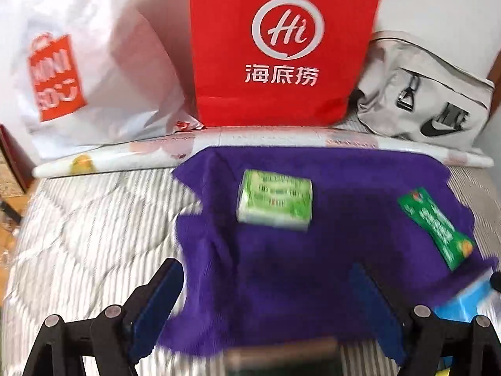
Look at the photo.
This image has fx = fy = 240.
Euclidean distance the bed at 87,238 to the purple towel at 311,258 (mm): 250
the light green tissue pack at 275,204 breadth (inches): 3.0
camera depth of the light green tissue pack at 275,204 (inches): 9.3
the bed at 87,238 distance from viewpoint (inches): 8.5
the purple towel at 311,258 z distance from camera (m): 0.232
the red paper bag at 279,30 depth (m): 0.230
